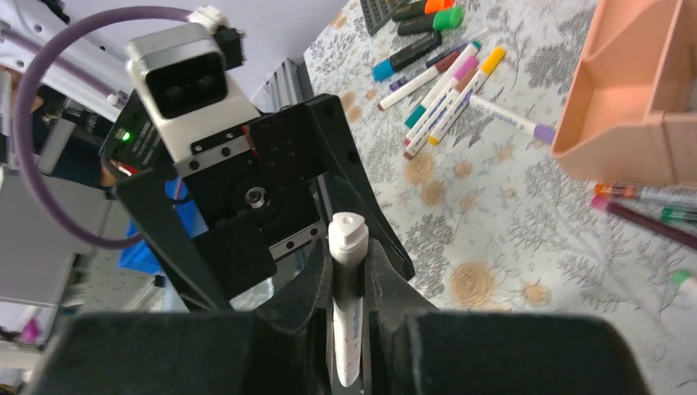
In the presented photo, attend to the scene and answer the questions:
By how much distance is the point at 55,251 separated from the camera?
1.98m

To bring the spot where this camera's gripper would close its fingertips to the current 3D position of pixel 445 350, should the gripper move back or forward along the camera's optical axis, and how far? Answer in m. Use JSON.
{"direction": "back", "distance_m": 0.117}

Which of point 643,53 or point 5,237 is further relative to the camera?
point 5,237

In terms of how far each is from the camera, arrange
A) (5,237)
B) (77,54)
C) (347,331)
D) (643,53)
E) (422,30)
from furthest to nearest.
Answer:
(5,237) > (422,30) > (77,54) > (643,53) > (347,331)

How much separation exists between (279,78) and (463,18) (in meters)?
0.46

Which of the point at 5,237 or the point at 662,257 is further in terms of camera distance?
the point at 5,237

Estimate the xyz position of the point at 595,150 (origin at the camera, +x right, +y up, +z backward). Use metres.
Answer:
(0.158, 0.033, -0.228)

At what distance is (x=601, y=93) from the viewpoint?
0.29 metres

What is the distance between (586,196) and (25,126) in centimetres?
36.1

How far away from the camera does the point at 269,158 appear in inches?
8.65

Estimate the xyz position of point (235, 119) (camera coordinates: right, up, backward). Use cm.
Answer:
(-7.1, 5.0, -21.6)

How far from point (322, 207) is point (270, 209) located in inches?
1.44

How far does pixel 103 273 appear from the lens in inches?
82.69

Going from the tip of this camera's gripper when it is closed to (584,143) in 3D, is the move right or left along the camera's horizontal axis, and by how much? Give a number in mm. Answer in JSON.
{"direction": "right", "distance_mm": 150}

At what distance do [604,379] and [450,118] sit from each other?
38.4 cm

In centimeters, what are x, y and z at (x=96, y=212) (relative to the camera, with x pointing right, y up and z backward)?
(-164.6, -7.1, -226.8)

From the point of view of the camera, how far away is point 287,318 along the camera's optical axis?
0.07 meters

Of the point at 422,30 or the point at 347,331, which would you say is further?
the point at 422,30

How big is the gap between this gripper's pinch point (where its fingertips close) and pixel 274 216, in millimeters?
102

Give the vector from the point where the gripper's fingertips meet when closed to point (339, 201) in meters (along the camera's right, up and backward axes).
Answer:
(-0.007, 0.019, -0.081)

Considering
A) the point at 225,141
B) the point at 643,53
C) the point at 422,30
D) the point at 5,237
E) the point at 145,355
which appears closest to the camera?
the point at 145,355

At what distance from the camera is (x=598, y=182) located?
0.881ft

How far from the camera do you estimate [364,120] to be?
0.51 m

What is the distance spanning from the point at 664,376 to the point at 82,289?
99.40 inches

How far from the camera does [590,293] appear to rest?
0.25 m

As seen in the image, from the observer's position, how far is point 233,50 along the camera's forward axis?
0.20 m

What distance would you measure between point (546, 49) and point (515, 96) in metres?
0.05
